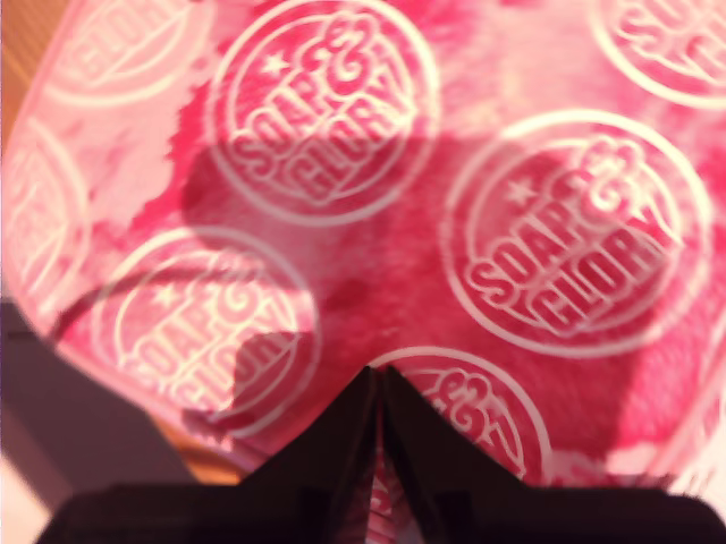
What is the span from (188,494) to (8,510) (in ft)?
0.765

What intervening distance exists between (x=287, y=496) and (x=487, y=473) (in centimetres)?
3.7

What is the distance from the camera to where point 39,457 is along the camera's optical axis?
22.7 centimetres

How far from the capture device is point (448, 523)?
2.58 inches

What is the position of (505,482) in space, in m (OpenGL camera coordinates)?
(0.021, -0.032, -0.079)

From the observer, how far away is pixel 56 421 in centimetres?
22.6

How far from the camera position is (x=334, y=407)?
10.6cm

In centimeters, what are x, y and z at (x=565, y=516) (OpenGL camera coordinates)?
(2.0, -2.5, -5.3)

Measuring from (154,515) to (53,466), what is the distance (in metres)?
0.216

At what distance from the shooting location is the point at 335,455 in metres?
0.087

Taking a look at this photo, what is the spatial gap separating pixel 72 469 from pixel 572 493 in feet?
0.774

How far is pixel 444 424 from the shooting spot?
0.098 metres

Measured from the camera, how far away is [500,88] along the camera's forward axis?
0.395ft

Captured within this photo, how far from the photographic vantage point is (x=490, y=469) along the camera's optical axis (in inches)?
3.25

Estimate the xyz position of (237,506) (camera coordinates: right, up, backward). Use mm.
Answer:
(-14, -25, -55)

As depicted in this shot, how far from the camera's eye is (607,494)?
56 millimetres
